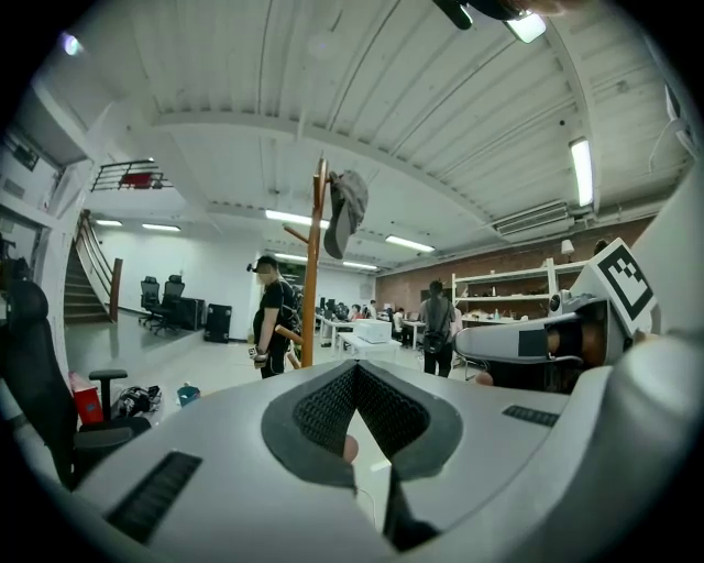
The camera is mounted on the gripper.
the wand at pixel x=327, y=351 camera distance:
Not in the image
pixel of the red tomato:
No red tomato in this image
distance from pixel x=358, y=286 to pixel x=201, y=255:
4.38 m
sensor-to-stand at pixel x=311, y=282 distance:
0.43 m
